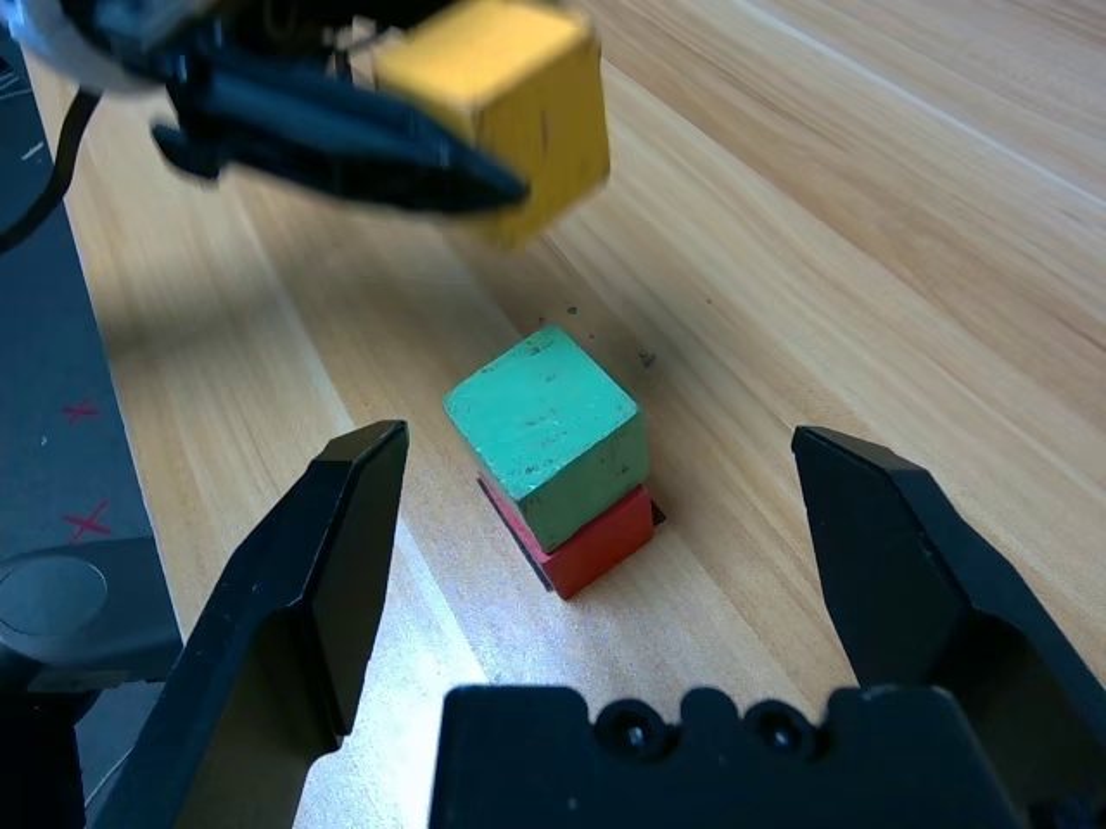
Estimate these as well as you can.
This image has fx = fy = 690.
(1) Reading the image line by line, starting at the top like a page of text, which of the yellow block near (502,69) or the green block near (555,430) comes later?
Options: the yellow block | the green block
Solution: the green block
(2) Ranked by vertical place in the image, with rank 1 nearest the top edge, which of the red block near (612,536) or the yellow block near (502,69) has the lower-numbered rank?
Options: the yellow block | the red block
Solution: the yellow block
